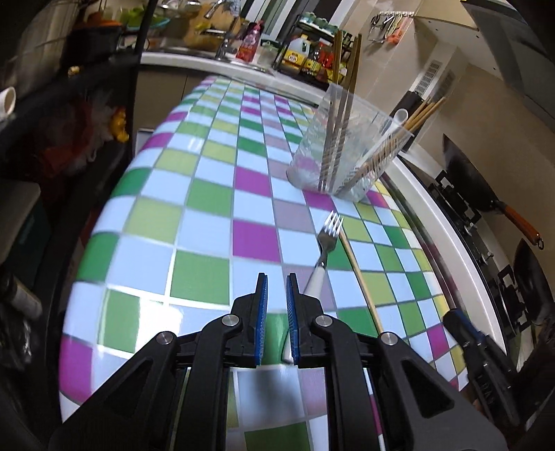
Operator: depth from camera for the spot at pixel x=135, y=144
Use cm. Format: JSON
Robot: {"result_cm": 74.3}
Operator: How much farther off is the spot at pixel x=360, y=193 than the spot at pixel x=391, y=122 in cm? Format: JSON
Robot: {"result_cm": 10.2}
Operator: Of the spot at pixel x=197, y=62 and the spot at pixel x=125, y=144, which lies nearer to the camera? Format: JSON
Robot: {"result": "spot at pixel x=197, y=62"}
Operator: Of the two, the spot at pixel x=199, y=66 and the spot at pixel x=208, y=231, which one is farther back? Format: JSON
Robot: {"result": "spot at pixel x=199, y=66"}
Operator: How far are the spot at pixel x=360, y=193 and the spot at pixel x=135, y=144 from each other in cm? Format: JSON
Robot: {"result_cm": 92.2}
